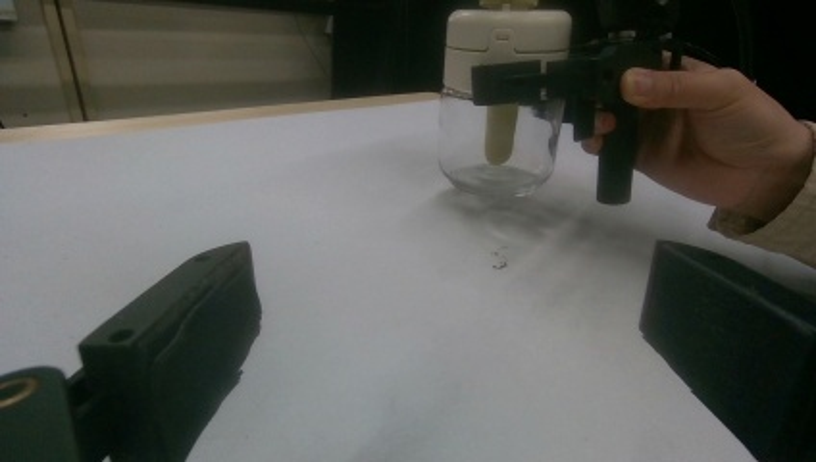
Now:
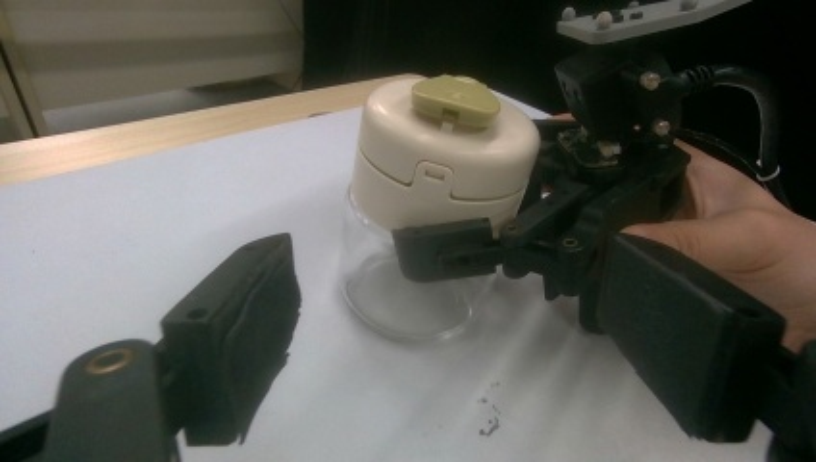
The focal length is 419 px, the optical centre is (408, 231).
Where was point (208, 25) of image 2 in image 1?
[249, 70]
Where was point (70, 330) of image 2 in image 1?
[202, 198]
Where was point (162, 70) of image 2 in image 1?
[207, 108]
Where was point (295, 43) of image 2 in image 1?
[324, 86]
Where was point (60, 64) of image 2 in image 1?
[123, 102]
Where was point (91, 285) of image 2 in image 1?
[210, 180]
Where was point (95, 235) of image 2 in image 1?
[206, 157]
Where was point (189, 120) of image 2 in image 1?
[256, 110]
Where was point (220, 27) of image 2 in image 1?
[259, 72]
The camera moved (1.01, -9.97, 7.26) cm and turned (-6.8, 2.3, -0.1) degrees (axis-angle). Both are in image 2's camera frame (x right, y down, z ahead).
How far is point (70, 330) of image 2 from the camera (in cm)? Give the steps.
Same point in image 1: (202, 198)
Lens distortion: small
With the camera's turn undone = (202, 198) rotated by (6.8, -2.3, 0.1) degrees = (177, 146)
Shift in y = 146 - 330 = -184 px
Pixels from centre = 146 - 231 = -85 px
Depth = (focal length * move down - pixels from centre * move ahead) / shift = (419 * (-9.97) - (-85) * 7.26) / (-184) = (-4177.43 - (-617.1)) / (-184) = -3560.33 / (-184) = 19.3 cm
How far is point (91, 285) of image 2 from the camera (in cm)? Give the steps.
Same point in image 1: (210, 180)
Lens distortion: small
With the camera's turn undone = (210, 180) rotated by (6.8, -2.3, 0.1) degrees = (184, 127)
Shift in y = 127 - 285 = -158 px
Pixels from centre = 127 - 231 = -104 px
Depth = (focal length * move down - pixels from centre * move ahead) / shift = (419 * (-9.97) - (-104) * 7.26) / (-158) = (-4177.43 - (-755.04)) / (-158) = -3422.39 / (-158) = 21.7 cm
